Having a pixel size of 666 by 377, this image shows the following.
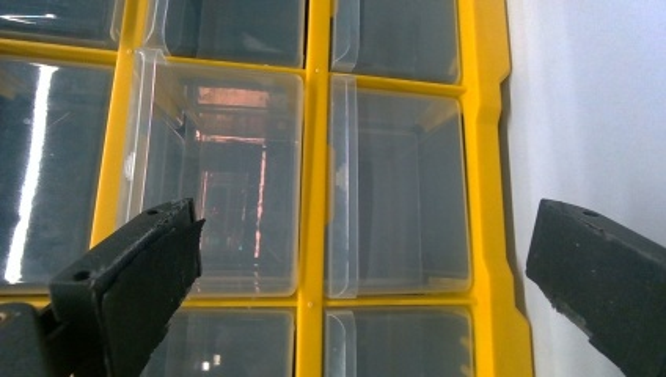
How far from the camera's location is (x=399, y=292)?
176mm

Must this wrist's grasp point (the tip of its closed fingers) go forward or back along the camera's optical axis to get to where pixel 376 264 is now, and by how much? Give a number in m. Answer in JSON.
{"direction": "forward", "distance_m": 0.062}

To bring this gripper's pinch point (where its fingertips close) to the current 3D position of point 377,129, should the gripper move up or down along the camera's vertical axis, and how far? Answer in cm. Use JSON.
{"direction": "up", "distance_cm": 4.1}

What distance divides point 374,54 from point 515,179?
0.357 ft

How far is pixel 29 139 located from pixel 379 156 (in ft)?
0.571

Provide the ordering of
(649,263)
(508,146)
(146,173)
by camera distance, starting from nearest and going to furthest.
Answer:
(649,263), (146,173), (508,146)

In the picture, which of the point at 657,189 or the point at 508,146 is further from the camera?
the point at 508,146

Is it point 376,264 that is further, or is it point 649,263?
point 376,264

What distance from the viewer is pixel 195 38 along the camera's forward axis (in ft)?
0.589

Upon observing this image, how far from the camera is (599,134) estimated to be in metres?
0.146

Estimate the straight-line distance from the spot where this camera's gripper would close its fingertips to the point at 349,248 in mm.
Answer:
56

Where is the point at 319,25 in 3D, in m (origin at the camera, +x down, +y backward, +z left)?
(-0.091, -0.190, 0.008)

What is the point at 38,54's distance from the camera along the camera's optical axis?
167 mm

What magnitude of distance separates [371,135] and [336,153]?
1.01 inches

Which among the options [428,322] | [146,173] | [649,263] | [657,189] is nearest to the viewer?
[649,263]

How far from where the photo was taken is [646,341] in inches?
2.46

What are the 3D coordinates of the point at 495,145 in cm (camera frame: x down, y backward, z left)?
(-2.5, -19.4, -9.3)

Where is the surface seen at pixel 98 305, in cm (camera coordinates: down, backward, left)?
(1.9, -5.5, 3.9)

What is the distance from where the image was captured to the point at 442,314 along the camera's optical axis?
0.592 feet

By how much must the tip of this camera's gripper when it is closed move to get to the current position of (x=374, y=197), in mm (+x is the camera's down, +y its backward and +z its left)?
(-3, -70, -13)

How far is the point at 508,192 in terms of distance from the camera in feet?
0.652

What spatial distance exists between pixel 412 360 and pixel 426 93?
0.148m

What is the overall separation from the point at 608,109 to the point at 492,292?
0.325ft

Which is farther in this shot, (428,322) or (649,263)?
(428,322)

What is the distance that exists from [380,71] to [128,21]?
0.443ft

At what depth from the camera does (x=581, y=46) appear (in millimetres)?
156

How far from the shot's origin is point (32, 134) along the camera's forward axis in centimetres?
16.4
